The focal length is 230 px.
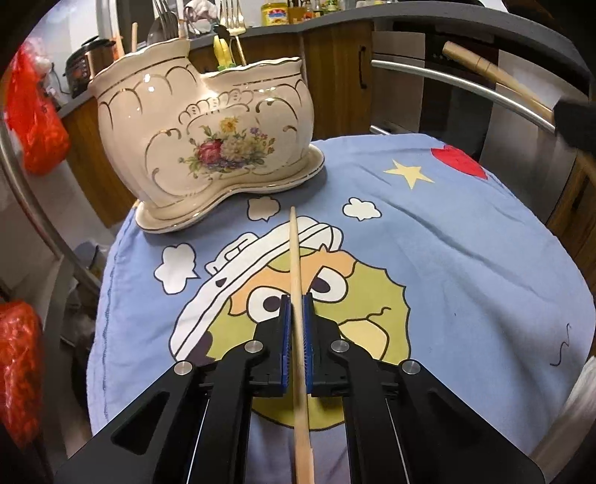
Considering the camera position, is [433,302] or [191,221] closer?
[433,302]

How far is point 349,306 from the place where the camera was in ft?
0.42

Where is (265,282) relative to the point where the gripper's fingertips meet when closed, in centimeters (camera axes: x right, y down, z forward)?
(-2.1, -1.2, 1.3)

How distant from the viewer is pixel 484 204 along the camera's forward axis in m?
0.17

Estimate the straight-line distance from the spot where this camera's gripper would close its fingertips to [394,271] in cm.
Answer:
6.6

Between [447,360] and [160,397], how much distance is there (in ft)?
0.43

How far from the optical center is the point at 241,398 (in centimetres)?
5.0

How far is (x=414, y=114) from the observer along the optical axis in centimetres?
46.7

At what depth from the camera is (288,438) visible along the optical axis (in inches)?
3.13

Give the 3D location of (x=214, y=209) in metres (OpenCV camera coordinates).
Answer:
(-0.074, -0.033, 0.192)

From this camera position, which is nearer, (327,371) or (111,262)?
(327,371)

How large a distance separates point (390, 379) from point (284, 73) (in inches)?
7.03

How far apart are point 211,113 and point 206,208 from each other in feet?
0.24

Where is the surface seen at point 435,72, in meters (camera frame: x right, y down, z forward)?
(0.282, -0.359, 0.307)

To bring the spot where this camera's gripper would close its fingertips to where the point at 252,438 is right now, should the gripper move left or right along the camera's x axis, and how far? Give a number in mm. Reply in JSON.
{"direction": "left", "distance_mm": 22}

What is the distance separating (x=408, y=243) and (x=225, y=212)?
149 millimetres

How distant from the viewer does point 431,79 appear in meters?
0.36

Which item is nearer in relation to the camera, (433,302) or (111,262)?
(433,302)

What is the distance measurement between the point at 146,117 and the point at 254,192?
0.351 feet

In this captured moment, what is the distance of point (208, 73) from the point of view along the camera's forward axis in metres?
0.12

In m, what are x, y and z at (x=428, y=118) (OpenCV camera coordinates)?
(0.321, -0.316, 0.436)

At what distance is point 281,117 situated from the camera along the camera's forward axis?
5.54 inches

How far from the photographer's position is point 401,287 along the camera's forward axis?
13.1 centimetres

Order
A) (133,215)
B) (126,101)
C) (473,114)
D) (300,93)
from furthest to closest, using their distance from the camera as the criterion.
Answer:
1. (473,114)
2. (133,215)
3. (300,93)
4. (126,101)

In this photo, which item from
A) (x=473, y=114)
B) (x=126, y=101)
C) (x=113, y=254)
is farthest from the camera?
(x=473, y=114)

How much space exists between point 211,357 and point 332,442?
7.9cm

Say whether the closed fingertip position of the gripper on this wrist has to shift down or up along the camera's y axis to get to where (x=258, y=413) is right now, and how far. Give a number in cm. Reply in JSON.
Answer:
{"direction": "down", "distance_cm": 4.7}
